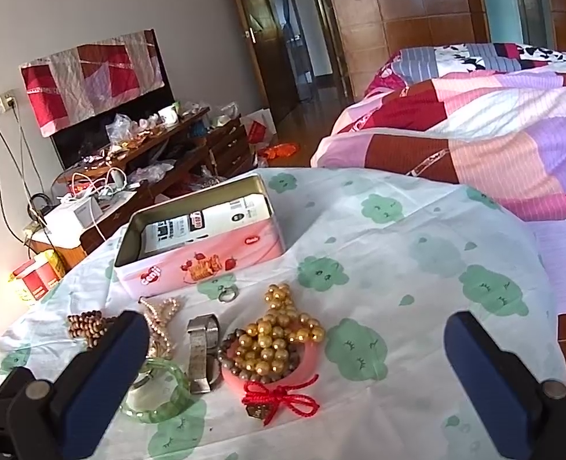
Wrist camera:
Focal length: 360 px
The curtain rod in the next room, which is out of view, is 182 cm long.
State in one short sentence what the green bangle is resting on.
The green bangle is on the tablecloth.
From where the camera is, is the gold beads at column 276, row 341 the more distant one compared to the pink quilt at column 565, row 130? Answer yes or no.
no
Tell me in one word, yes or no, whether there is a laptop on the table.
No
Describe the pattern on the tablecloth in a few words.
green flower shapes on white
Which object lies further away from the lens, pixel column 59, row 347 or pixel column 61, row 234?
pixel column 61, row 234
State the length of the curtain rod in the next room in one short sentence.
The curtain rod in the next room is 182 cm long.
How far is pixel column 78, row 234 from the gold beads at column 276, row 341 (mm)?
1160
